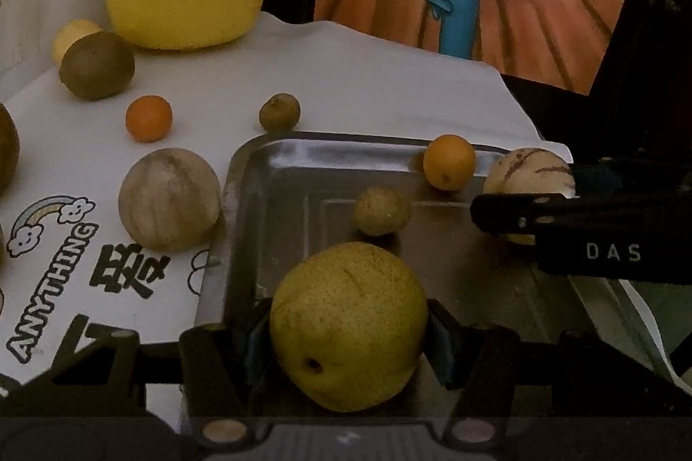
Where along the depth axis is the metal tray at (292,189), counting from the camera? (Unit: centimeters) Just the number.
23.9
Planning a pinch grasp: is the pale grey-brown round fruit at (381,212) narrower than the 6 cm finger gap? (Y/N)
Y
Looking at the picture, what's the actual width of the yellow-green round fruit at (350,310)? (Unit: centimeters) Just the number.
4.9
